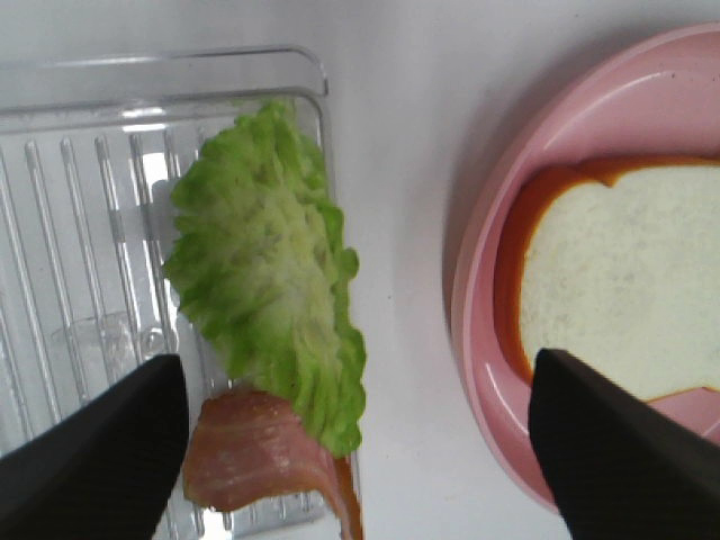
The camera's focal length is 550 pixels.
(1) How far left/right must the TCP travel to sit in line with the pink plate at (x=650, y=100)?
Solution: 4.8 inches right.
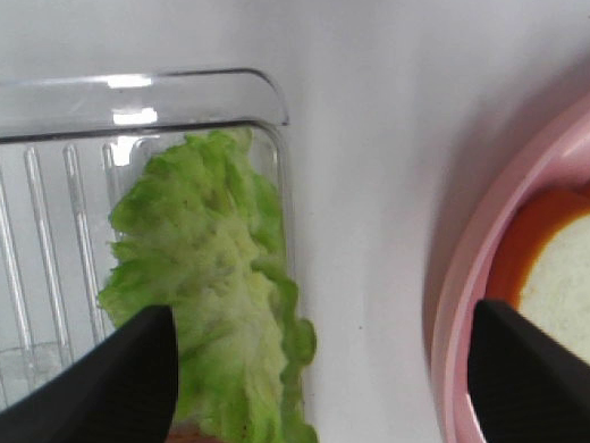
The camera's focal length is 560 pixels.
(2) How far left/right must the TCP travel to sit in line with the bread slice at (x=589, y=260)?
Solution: 3.5 inches right.
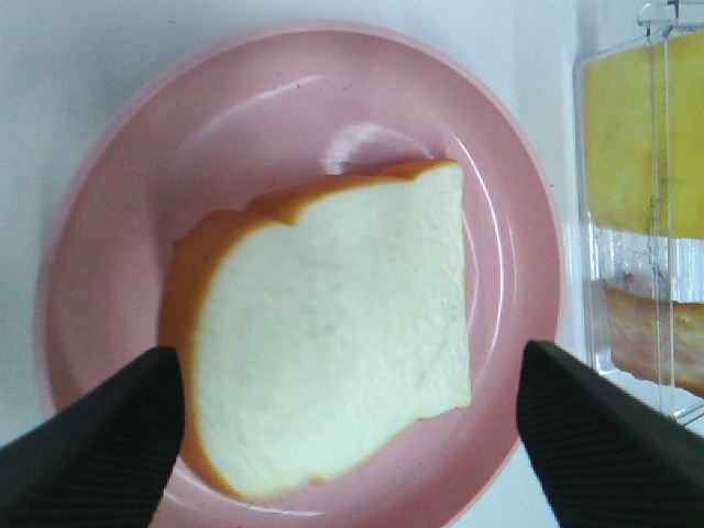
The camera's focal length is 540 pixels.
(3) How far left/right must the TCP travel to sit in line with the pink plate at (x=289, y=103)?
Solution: 0.8 inches left.
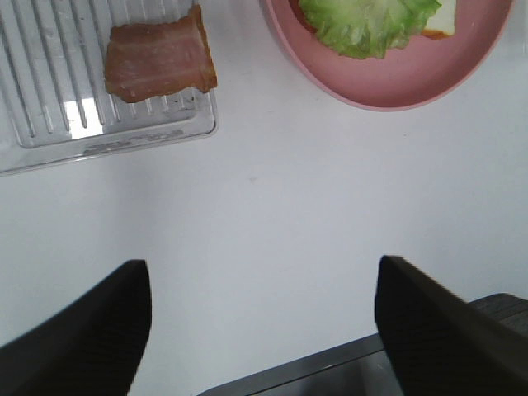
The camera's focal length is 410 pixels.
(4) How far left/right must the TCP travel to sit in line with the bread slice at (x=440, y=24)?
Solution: 5.5 inches right.
